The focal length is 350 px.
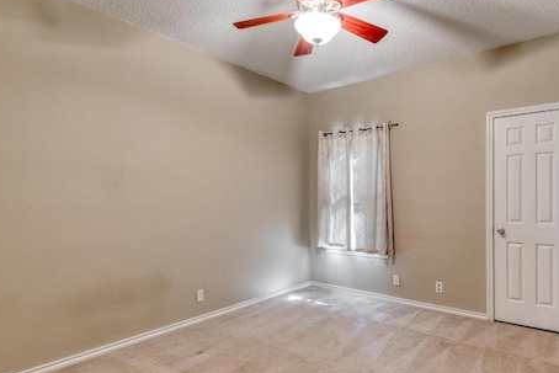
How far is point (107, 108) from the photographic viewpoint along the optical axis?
3.08 metres

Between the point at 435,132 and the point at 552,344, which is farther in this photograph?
the point at 435,132

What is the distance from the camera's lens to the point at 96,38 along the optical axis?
3.04 metres

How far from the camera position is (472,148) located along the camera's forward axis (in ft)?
11.2

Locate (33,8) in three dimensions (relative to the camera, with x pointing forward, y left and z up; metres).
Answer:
(2.76, 1.71, 1.25)

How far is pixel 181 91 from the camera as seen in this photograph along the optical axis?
11.7ft

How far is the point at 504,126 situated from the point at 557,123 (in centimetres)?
43

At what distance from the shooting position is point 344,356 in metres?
2.64

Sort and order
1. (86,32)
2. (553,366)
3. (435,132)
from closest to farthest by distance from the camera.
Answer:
1. (553,366)
2. (86,32)
3. (435,132)

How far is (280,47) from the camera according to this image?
3.50 metres

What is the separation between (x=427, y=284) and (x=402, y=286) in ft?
1.02

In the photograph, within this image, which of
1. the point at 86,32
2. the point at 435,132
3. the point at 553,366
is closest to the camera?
the point at 553,366

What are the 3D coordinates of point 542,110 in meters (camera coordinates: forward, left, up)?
(2.98, -2.40, 0.69)

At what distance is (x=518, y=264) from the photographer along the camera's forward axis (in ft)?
10.1

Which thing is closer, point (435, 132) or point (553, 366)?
point (553, 366)

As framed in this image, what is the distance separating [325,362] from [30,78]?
2.95 meters

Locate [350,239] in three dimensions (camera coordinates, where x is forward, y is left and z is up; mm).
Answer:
(4364, -922, -683)

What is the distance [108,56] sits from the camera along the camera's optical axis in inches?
122

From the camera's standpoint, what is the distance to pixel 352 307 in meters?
3.81

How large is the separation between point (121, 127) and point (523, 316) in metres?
4.02

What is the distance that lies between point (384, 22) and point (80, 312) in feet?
11.1

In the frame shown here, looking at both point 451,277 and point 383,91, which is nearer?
point 451,277

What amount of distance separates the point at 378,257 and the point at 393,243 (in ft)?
0.94
